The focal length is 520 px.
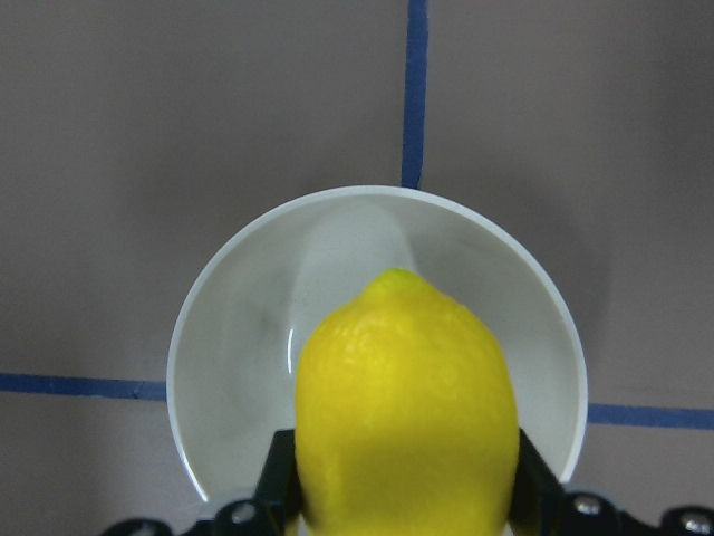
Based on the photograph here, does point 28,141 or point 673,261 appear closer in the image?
point 673,261

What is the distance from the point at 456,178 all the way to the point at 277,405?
0.136 meters

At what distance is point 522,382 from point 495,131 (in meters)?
0.115

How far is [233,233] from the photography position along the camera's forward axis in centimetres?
25.8

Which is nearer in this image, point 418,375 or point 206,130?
point 418,375

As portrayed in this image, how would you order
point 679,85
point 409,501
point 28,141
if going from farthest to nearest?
point 28,141 > point 679,85 > point 409,501

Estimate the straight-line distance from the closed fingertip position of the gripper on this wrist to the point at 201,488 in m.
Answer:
0.082

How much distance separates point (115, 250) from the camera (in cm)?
26.4

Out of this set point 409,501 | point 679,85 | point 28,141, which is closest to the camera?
point 409,501

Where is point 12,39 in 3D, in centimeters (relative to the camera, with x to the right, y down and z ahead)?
(-17.5, -11.5, 26.0)

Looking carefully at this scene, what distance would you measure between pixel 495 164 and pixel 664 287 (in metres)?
0.097

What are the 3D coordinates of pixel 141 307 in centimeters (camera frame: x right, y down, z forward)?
(-11.2, 2.0, 26.6)

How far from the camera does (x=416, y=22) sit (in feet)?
0.787

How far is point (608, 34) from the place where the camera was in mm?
232

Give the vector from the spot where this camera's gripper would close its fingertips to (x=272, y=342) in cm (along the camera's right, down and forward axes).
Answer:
(-5.2, -2.3, 8.4)

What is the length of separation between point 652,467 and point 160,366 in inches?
9.80

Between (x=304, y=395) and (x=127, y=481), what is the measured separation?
19.2 centimetres

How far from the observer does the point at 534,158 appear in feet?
0.788

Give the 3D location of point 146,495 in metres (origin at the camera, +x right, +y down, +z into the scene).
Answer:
(-0.113, 0.121, 0.276)

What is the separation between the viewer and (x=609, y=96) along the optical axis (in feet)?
0.770

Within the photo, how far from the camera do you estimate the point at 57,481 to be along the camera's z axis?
0.918 feet

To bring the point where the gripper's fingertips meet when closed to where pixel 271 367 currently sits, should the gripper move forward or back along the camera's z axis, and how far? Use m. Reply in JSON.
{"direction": "forward", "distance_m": 0.084}

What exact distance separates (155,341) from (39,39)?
0.532 feet

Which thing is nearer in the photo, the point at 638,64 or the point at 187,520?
the point at 638,64

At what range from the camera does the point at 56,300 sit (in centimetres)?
27.0

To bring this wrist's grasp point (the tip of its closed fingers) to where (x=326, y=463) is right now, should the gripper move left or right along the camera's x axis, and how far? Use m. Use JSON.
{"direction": "left", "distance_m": 0.020}

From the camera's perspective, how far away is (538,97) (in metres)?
0.238
